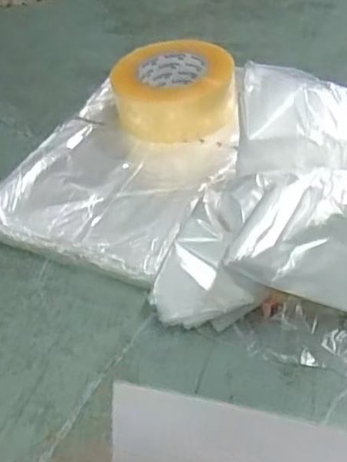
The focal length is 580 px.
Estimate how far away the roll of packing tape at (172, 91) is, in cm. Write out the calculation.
Opposite edges: (113, 91), (235, 91)
Real span ≈ 13.3 cm
Apparent span = 235 - 113 = 122 px
Distance = focal length * real span / apparent span = 580 * 13.3 / 122 = 63.2 cm
